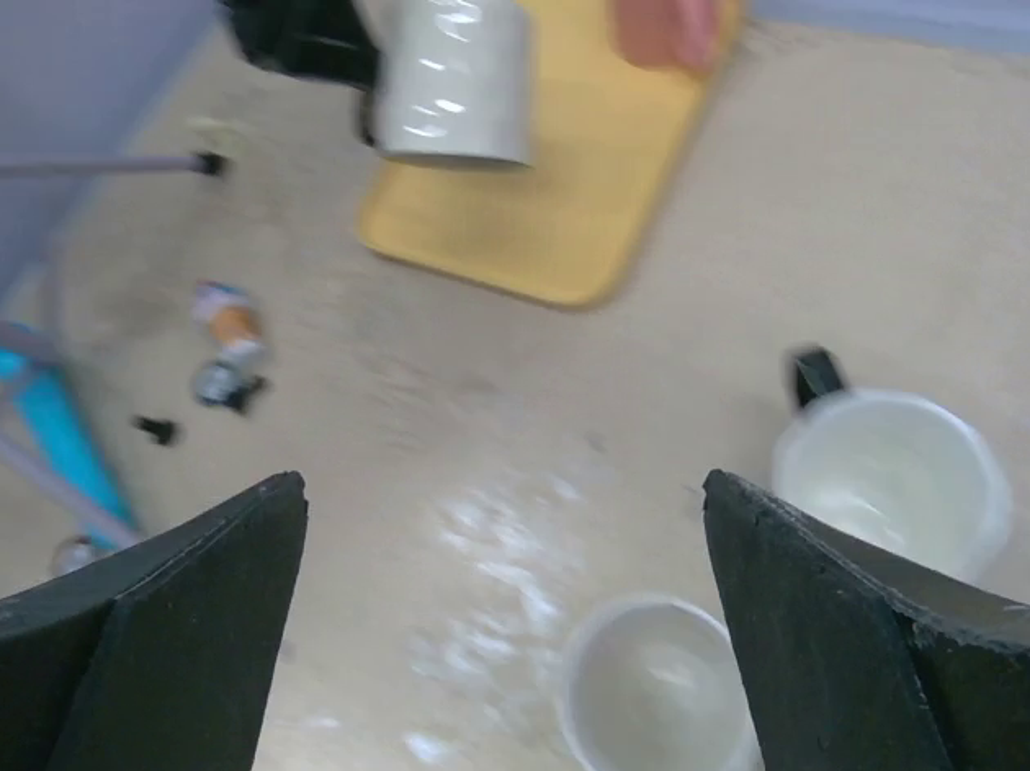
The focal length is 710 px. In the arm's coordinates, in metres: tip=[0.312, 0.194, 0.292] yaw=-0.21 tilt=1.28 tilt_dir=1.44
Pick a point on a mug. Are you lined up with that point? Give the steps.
Mug: pixel (452, 102)
Spot straight below the gripper: (638, 665)
Error right in the image ≈ -0.067 m
Error up in the image ≈ 0.290 m
Image right, in the arm's axes = (cos(yaw), sin(yaw)) = (cos(-0.21), sin(-0.21)) = (0.978, -0.208)
Image up, in the arm's axes = (-sin(yaw), cos(yaw)) = (0.208, 0.978)
Move = error right * image right + error up * image up = -0.067 * (0.978, -0.208) + 0.290 * (0.208, 0.978) = (-0.005, 0.298) m
New position = tip + move = (0.312, 0.194) + (-0.005, 0.298) = (0.307, 0.492) m
Distance to move = sqrt((-0.005)^2 + 0.298^2) = 0.298 m
Lined up (within 0.02 m)? 0.298 >= 0.02, so no
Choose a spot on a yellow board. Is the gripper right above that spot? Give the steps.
Yellow board: pixel (533, 232)
Spot straight below the gripper: (638, 665)
Error right in the image ≈ -0.048 m
Error up in the image ≈ 0.294 m
Image right, in the arm's axes = (cos(yaw), sin(yaw)) = (cos(-0.21), sin(-0.21)) = (0.978, -0.208)
Image up, in the arm's axes = (-sin(yaw), cos(yaw)) = (0.208, 0.978)
Move = error right * image right + error up * image up = -0.048 * (0.978, -0.208) + 0.294 * (0.208, 0.978) = (0.014, 0.298) m
New position = tip + move = (0.312, 0.194) + (0.014, 0.298) = (0.326, 0.492) m
Distance to move = sqrt(0.014^2 + 0.298^2) = 0.298 m
Lined up (within 0.02 m)? 0.298 >= 0.02, so no
